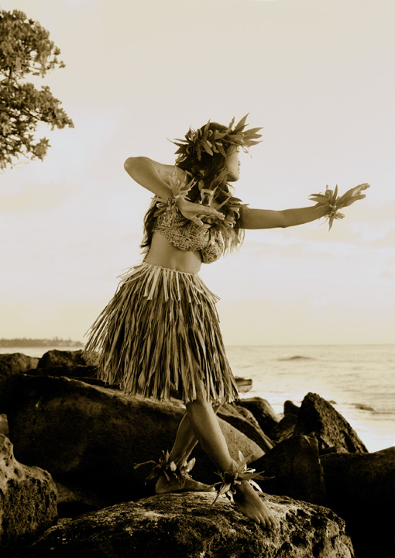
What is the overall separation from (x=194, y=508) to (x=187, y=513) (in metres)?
0.09

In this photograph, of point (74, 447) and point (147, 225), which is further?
point (74, 447)

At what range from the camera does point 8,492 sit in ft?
9.70

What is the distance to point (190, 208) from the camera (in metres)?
2.74

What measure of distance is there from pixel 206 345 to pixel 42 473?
41.7 inches

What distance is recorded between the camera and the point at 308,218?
3.16 metres

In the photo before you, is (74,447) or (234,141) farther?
(74,447)

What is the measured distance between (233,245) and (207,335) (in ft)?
1.69

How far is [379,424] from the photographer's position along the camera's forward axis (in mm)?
9305

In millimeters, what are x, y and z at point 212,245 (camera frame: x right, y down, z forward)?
(73, -164, 3107)

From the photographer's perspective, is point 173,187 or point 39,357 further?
point 39,357

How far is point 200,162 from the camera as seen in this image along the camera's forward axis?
3051mm

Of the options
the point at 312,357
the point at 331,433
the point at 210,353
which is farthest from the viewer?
the point at 312,357

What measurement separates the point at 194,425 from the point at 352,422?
7076 mm

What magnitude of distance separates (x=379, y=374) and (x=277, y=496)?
1578 centimetres

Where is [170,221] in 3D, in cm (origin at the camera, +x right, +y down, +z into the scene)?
(-13, -27, 301)

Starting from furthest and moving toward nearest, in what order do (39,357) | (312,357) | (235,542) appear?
(312,357), (39,357), (235,542)

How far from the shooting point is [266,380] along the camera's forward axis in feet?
57.2

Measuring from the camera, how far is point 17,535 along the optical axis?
9.62ft

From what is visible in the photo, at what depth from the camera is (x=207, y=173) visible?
3.04 m

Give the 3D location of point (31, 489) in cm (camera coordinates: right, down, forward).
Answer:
(-79, 100, 305)

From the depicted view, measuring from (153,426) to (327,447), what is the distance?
1357mm

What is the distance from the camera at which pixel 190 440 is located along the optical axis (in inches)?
122
